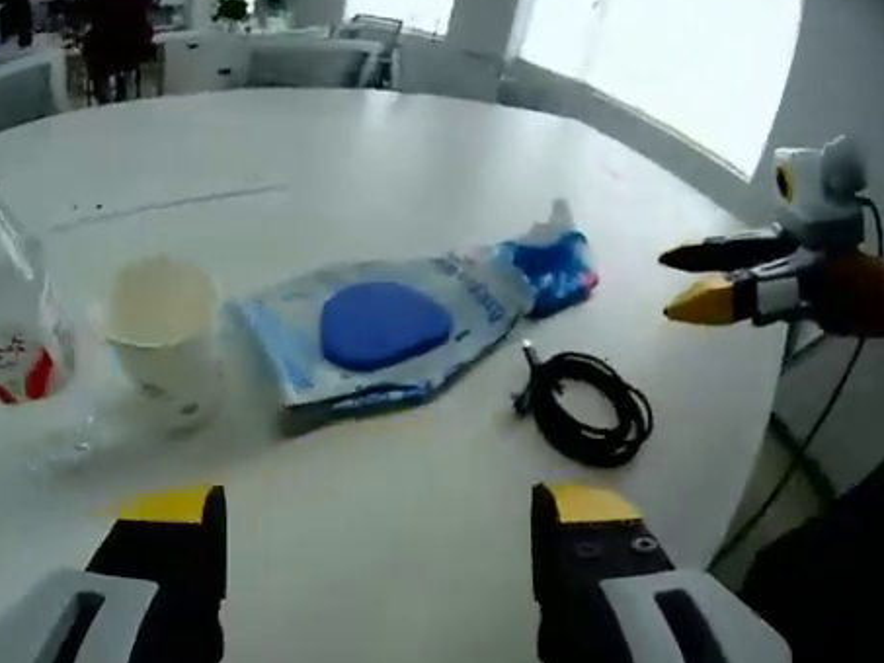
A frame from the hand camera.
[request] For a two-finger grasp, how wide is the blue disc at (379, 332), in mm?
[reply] 95 mm
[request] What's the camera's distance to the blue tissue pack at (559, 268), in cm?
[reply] 38.2 cm
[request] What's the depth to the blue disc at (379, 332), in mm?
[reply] 286 mm
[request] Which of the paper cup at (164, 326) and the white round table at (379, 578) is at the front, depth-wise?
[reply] The white round table
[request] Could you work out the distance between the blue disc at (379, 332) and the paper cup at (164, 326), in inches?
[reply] 5.6 in
